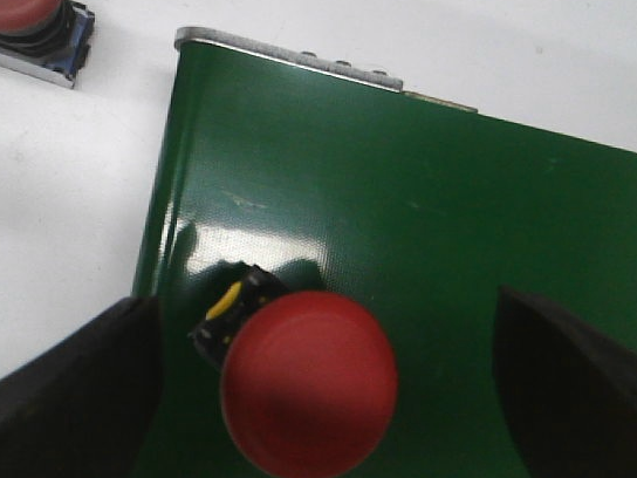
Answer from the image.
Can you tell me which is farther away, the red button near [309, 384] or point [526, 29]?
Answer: point [526, 29]
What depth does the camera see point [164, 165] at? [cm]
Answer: approximately 19.0 cm
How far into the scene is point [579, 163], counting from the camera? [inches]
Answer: approximately 8.9 in
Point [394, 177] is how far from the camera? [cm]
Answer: approximately 20.6 cm
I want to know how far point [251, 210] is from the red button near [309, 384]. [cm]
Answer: approximately 8.1 cm
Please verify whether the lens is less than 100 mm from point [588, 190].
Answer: no
